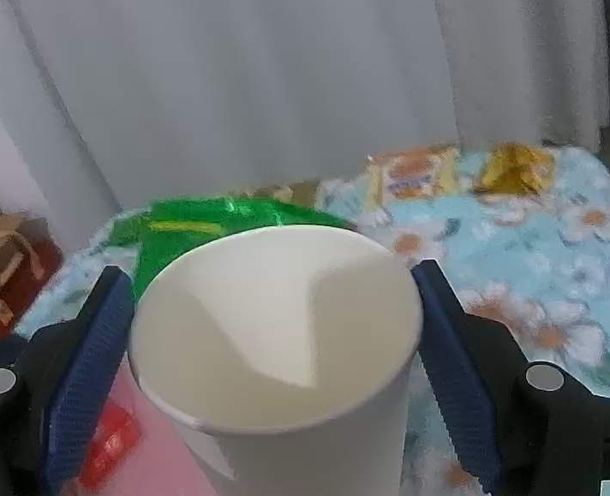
* **lens-to-point [511, 258] distance (mm):** 399
* **the desk @ [588, 268] depth from viewpoint (mm):** 352
* **straight-line distance the desk @ [588, 268] to the white paper cup @ [275, 389] (mm):** 329
* **point [199, 397] depth (mm):** 99
* **the white paper cup @ [275, 389] camera depth (mm):** 101
* **point [582, 80] depth (mm):** 1057
* **camera depth of point [345, 468] (mm):** 109
